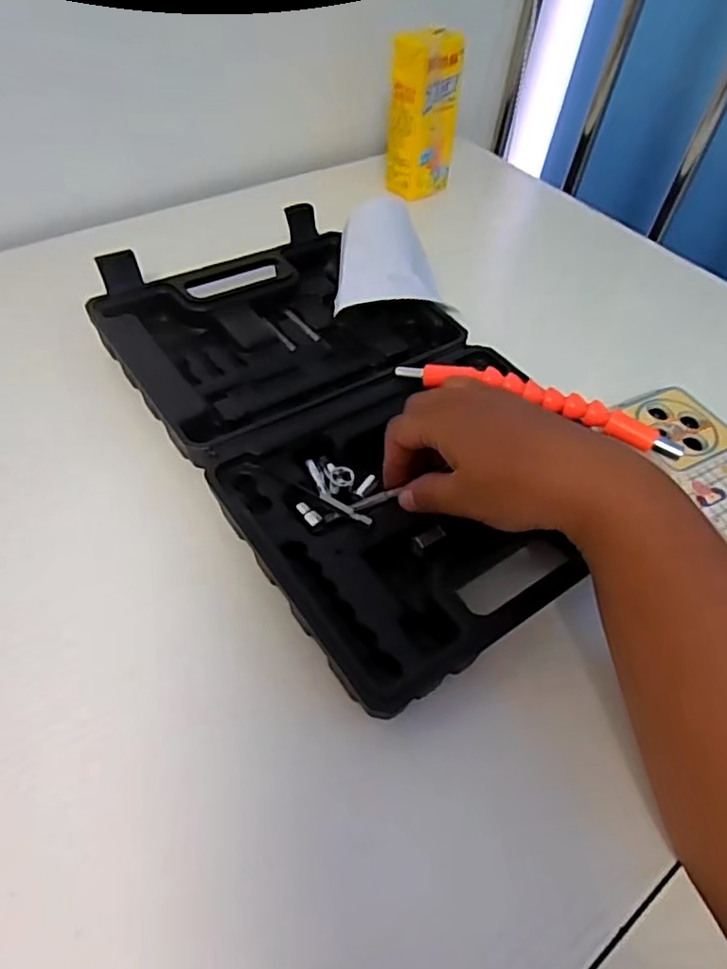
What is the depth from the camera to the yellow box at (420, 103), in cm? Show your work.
Opposite edges: (430, 27), (418, 200)
Actual size across the view ~ 16.2 cm
Size in the image = sqrt((430 - 418)**2 + (200 - 27)**2) = 173 px
Focal length ~ 610 px
Depth = focal length * actual size / size in the image = 610 * 16.2 / 173 = 57.1 cm
